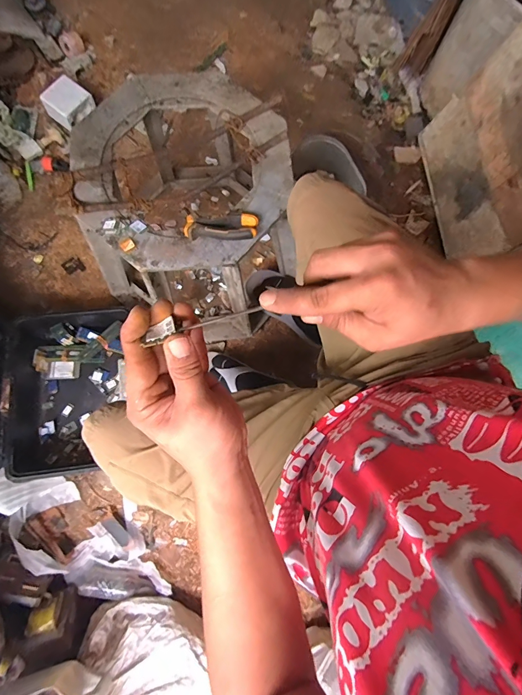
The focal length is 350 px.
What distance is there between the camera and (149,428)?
0.247 metres

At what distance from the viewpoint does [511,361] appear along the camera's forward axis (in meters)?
0.866

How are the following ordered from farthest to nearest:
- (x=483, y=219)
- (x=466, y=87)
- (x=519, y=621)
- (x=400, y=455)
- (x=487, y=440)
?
(x=466, y=87) → (x=483, y=219) → (x=400, y=455) → (x=487, y=440) → (x=519, y=621)

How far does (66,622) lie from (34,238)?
946 mm

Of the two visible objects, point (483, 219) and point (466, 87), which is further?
point (466, 87)

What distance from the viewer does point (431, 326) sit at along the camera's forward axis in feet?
0.804

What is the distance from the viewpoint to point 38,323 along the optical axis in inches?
34.85

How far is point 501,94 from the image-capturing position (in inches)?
31.62

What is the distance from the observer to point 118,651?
73.7 centimetres

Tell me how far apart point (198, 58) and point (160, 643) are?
5.403ft

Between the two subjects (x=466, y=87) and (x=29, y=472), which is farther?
(x=466, y=87)

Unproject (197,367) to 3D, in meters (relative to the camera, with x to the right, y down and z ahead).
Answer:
(-0.044, 0.014, 0.243)

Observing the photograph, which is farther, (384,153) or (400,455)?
(384,153)

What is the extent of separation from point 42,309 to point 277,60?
1.080 metres

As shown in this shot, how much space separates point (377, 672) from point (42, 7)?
174.0 centimetres

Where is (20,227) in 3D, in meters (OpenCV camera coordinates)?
(-0.678, -0.338, 0.993)

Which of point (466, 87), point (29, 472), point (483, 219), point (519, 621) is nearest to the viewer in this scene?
point (519, 621)

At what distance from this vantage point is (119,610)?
78.3cm

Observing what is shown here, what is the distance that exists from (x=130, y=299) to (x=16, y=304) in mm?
289

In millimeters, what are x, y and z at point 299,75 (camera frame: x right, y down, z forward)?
(123, -871, 1127)

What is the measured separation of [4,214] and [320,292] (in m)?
1.136

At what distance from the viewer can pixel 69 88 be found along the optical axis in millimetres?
992

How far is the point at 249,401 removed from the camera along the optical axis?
516mm
